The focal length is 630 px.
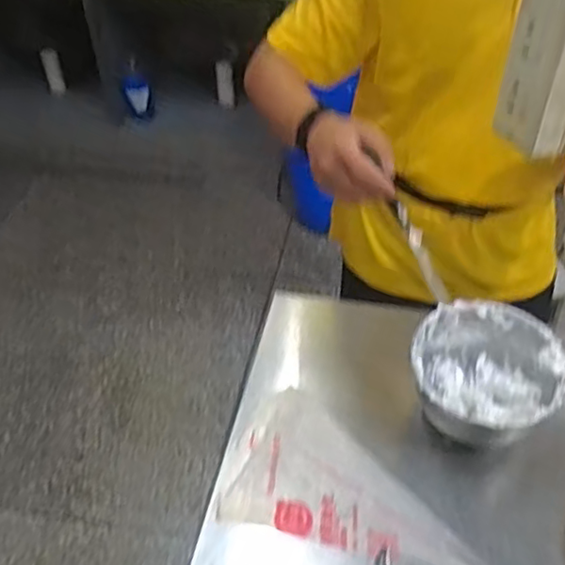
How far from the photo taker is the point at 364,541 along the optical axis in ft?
2.61

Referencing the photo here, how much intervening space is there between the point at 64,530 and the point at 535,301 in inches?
47.92

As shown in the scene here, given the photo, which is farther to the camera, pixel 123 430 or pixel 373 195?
pixel 123 430

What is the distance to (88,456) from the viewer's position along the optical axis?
172.1 cm

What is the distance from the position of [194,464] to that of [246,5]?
1735mm

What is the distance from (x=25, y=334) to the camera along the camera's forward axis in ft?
6.54

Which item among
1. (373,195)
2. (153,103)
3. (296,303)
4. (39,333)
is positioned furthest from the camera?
(153,103)

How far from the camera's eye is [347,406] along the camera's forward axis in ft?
3.18

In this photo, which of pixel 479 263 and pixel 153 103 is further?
pixel 153 103

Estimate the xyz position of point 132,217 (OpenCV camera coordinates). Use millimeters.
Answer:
(-559, -245, 2417)

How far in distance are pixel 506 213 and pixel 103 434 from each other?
1260 millimetres

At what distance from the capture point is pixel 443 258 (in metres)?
1.04

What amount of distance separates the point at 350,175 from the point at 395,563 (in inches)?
18.74

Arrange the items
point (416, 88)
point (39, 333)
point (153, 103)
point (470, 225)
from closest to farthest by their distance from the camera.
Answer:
point (416, 88)
point (470, 225)
point (39, 333)
point (153, 103)

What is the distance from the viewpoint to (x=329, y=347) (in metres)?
1.08

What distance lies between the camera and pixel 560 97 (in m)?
0.42

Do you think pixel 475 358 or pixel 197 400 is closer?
pixel 475 358

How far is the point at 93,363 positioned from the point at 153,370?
0.601ft

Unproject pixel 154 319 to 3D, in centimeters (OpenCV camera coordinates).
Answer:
(-40.1, 11.8, 203.9)

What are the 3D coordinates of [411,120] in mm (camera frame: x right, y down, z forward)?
(191, -241, 929)

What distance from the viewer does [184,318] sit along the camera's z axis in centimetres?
203.5

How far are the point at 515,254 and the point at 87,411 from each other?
128.8 cm

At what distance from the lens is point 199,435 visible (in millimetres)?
1754
